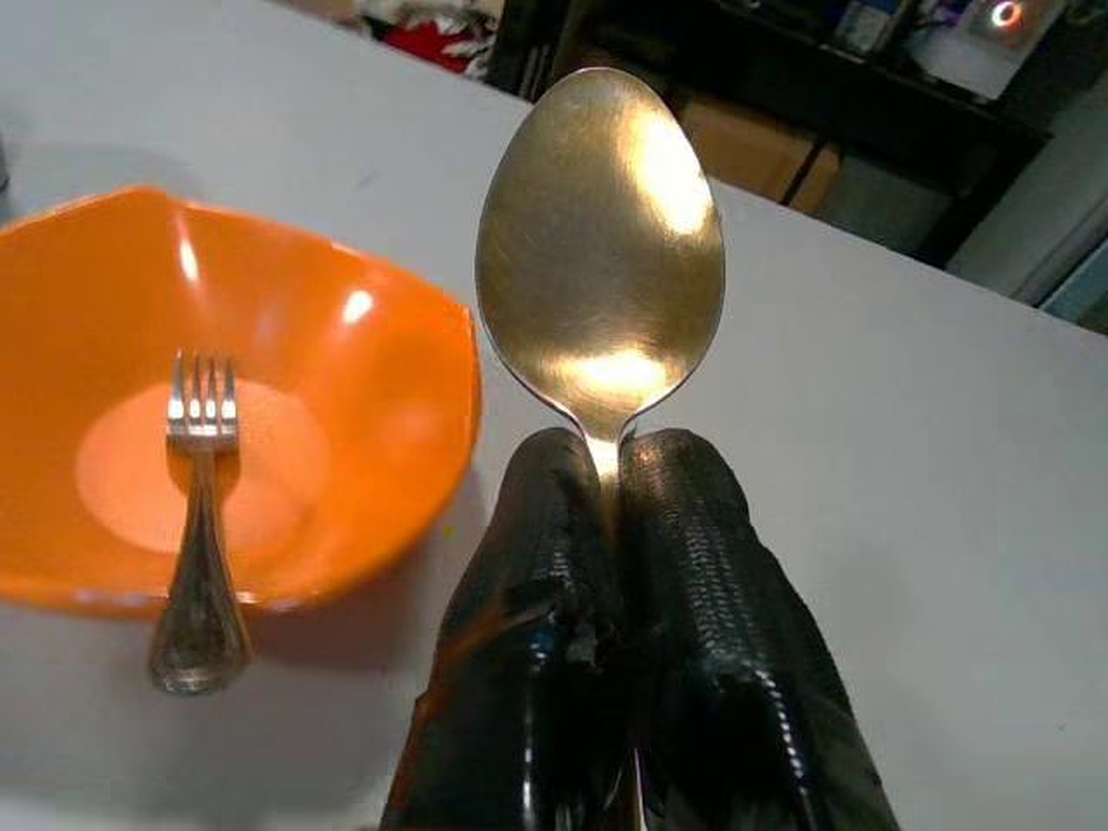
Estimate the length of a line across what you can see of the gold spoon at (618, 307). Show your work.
Actual size ≈ 4.3 cm
Edges: (478, 240), (706, 349)
Apparent size = √((706 - 478)² + (349 - 240)²) = 253 px
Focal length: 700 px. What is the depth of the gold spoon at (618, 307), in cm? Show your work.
Depth = focal length × actual size / apparent size = 700 × 4.3 / 253 = 11.9 cm
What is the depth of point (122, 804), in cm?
19.2
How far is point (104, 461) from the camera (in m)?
0.252
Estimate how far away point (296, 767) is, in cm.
21.0
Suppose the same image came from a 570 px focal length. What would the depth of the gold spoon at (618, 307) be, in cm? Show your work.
Depth = focal length × actual size / apparent size = 570 × 4.3 / 253 = 9.7 cm
